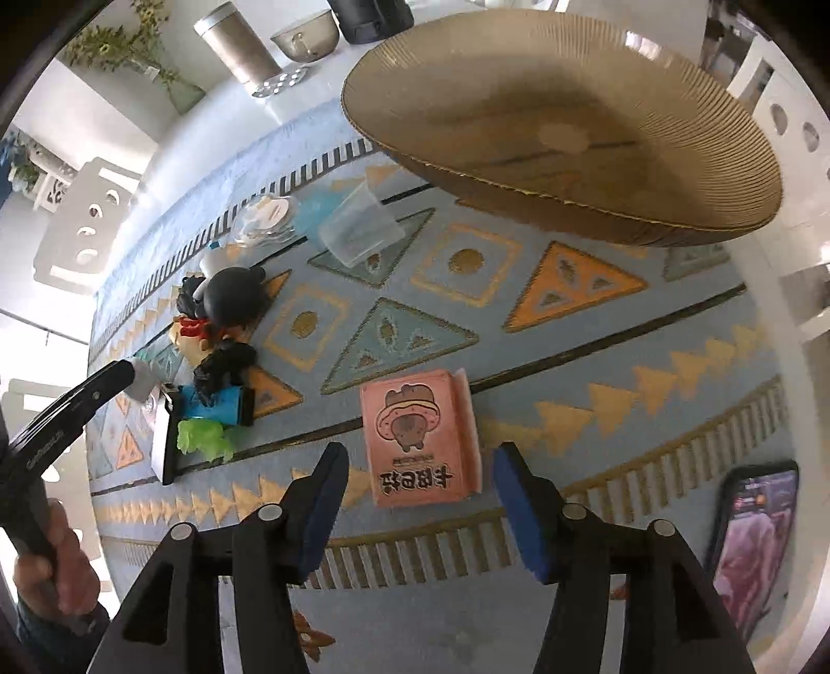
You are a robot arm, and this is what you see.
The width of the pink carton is 4 centimetres.
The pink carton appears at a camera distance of 13 centimetres.
